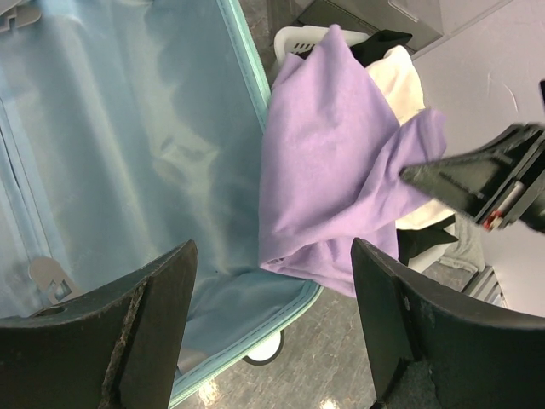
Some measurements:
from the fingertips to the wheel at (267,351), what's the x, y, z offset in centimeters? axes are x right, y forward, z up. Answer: (-0.8, 20.2, -13.5)
